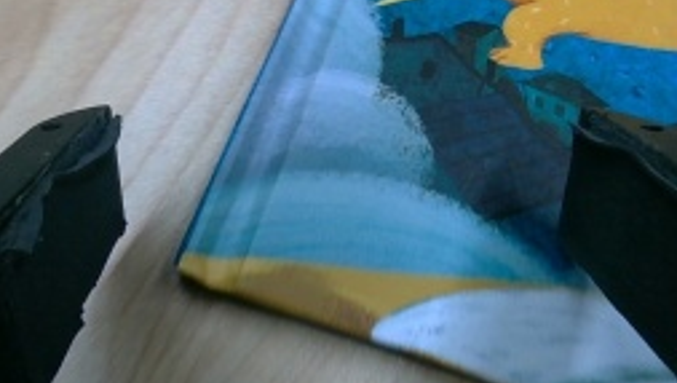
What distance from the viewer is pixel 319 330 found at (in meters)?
0.101

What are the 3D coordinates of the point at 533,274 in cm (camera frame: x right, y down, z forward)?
(3.4, 1.4, 10.5)

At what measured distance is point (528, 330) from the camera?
104mm

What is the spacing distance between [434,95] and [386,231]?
0.092 feet

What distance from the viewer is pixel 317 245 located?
0.342 ft

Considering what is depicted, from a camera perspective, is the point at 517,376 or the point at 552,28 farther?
the point at 552,28

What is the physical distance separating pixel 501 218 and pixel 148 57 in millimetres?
78

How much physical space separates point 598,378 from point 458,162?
1.71 inches

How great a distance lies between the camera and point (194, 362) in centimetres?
9.6

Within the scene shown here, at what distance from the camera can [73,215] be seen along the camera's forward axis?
0.073 metres

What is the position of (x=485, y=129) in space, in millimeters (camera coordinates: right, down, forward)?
(27, -12, 110)

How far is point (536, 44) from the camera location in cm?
12.3

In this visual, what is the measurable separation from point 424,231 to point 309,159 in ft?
0.083

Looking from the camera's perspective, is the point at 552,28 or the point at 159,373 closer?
the point at 159,373

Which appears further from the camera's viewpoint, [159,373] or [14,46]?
[14,46]

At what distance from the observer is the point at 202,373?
0.096m

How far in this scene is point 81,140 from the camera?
0.077 meters

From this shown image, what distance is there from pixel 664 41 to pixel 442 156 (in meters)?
0.060

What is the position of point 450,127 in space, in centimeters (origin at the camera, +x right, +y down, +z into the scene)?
(2.1, -1.2, 11.0)

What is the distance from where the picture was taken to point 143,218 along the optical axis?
105 mm
